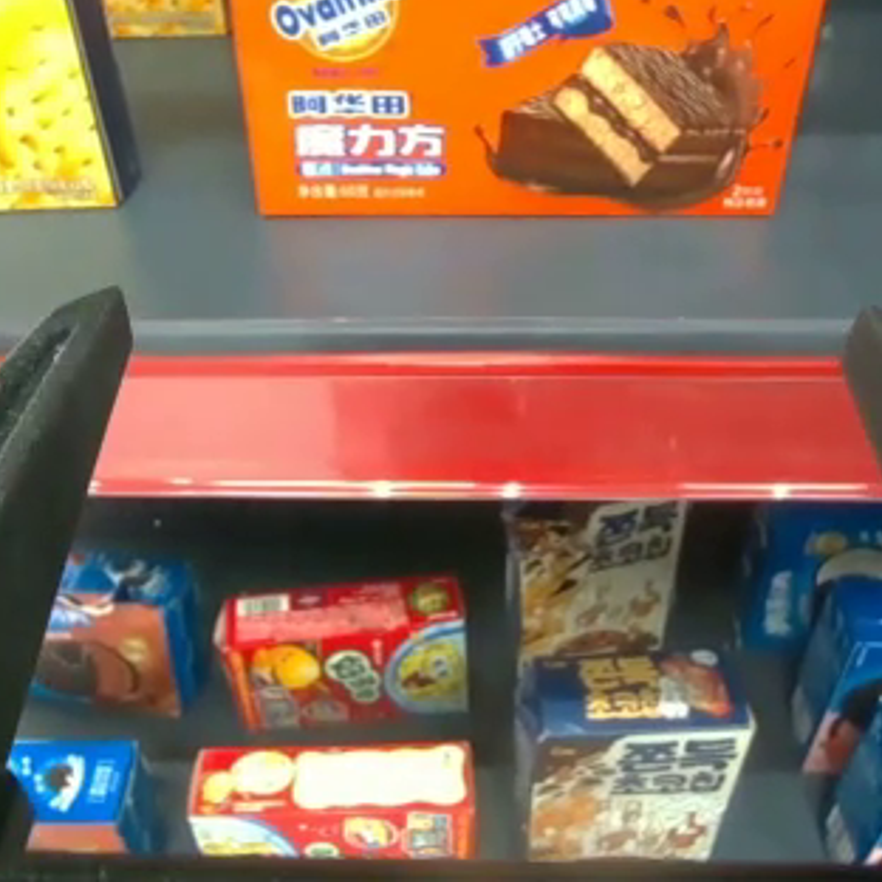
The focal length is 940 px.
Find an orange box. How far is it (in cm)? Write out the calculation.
Position in the image: (521, 35)
Endpoints: (236, 40), (815, 40)
Apparent span = 815 - 236 = 579 px
Physical span ~ 17.1 cm
Distance from the camera = focal length * physical span / apparent span = 940 * 17.1 / 579 = 27.8 cm
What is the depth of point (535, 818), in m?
0.479
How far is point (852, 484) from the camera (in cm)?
26.1
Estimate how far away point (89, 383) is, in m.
0.109
